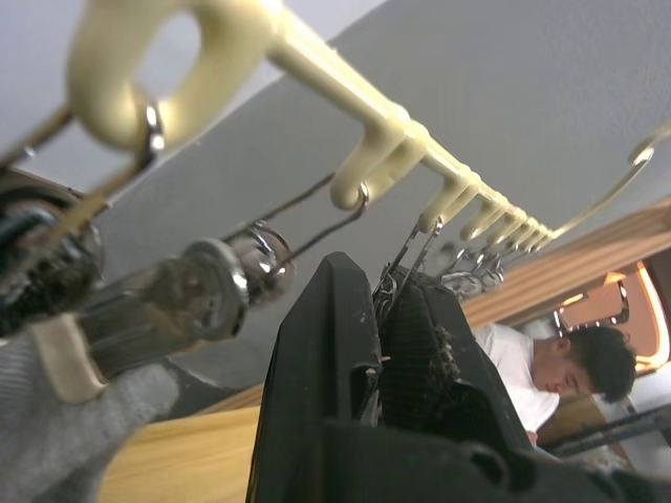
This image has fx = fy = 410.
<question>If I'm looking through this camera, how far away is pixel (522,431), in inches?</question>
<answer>Approximately 2.4 in</answer>
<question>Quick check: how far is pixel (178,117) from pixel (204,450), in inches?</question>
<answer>Approximately 12.2 in</answer>
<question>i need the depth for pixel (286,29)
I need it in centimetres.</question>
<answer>Approximately 6.5 cm</answer>
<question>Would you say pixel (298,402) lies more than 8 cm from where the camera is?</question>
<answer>No</answer>
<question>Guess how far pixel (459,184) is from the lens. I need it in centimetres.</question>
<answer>Approximately 12.3 cm</answer>
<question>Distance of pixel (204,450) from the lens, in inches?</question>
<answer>Approximately 12.3 in</answer>
